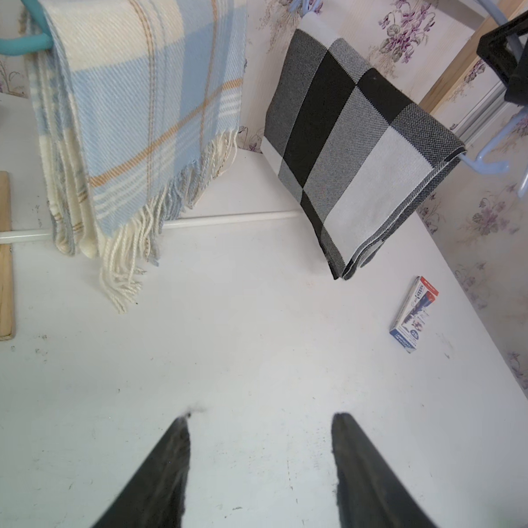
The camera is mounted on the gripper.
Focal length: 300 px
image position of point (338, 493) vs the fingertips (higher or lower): lower
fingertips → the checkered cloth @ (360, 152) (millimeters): 360
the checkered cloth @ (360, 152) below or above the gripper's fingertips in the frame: above
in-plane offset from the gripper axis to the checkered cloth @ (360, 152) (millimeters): right 122 / up 32
